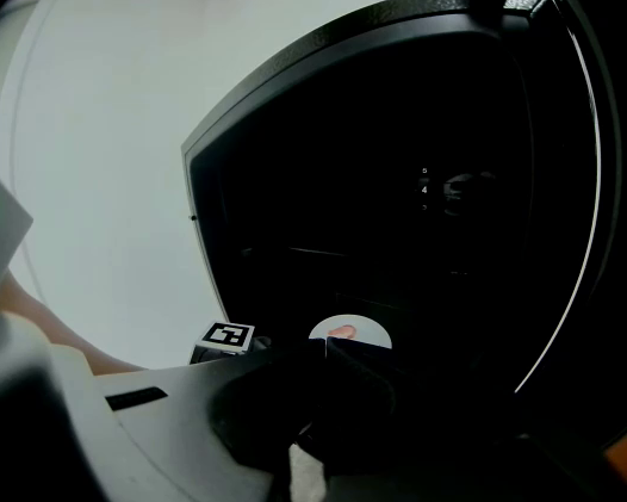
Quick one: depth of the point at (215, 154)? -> approximately 191 mm
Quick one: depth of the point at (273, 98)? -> approximately 98 mm
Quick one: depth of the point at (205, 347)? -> approximately 177 mm
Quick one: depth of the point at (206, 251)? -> approximately 241 mm
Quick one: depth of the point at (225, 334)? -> approximately 213 mm
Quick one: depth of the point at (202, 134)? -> approximately 164 mm
